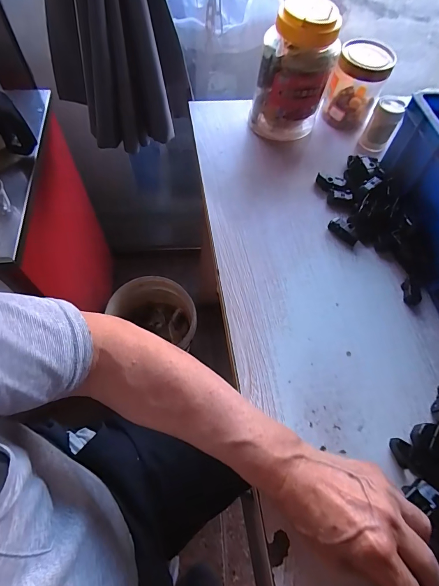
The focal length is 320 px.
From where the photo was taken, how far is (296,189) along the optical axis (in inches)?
20.48

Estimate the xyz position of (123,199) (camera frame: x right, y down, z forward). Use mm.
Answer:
(-412, -399, 1372)

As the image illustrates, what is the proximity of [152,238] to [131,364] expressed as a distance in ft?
4.110

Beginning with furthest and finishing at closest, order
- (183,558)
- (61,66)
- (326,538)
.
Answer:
(183,558), (61,66), (326,538)

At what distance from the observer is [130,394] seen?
30.5cm

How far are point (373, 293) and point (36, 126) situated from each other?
647 millimetres

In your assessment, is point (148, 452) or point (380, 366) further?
point (148, 452)

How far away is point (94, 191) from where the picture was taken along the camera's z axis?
131.5 cm

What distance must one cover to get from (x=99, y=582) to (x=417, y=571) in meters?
0.267

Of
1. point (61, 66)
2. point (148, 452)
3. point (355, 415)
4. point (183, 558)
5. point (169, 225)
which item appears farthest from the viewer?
point (169, 225)

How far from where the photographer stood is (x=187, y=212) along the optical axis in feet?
4.806

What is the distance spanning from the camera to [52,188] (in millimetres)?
805

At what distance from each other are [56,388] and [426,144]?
51.1 centimetres

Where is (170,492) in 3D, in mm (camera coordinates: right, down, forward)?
(-72, 293, 473)

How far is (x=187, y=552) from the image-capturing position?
89.7 cm

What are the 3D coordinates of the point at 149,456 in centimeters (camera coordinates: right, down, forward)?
(-10.3, 24.1, 47.3)

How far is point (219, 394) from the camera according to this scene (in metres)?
0.311

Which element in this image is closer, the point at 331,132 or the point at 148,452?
the point at 148,452

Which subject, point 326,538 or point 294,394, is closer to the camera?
point 326,538

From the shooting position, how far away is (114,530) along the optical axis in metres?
0.342

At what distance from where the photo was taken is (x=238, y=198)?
49.1cm

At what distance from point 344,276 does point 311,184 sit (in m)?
0.179

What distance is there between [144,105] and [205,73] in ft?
1.835
